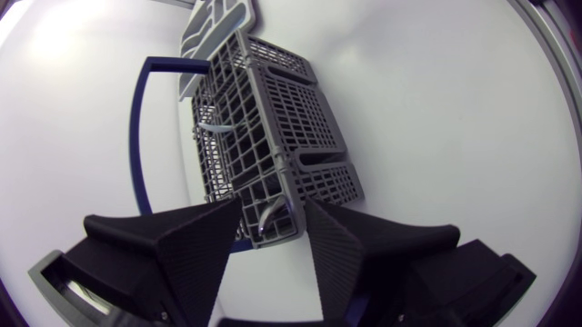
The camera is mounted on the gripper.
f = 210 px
The blue handle should sit in the middle of the final image. Trimming is not allowed, only adding canvas: which side, left or right? Format: JSON -> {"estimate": "left"}
Is more or less of the blue handle found on the photo's right half than on its left half? Format: JSON -> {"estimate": "less"}
